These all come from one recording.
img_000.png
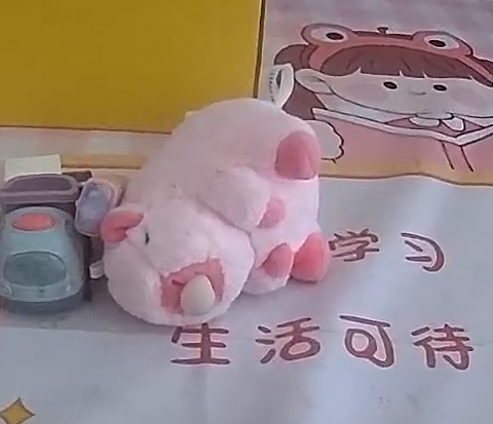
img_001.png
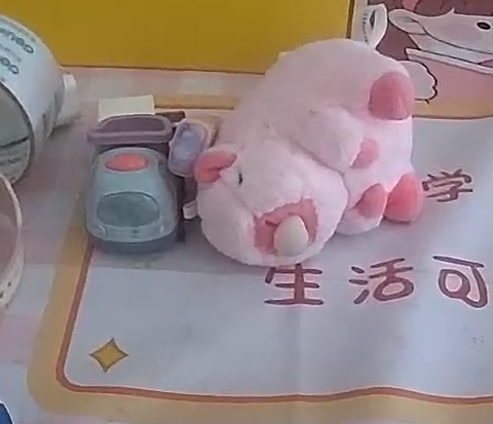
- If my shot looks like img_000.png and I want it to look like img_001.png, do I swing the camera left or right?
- Left.
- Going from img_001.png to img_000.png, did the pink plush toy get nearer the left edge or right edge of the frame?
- Left edge.
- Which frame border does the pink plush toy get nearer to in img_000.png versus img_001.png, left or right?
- Left.
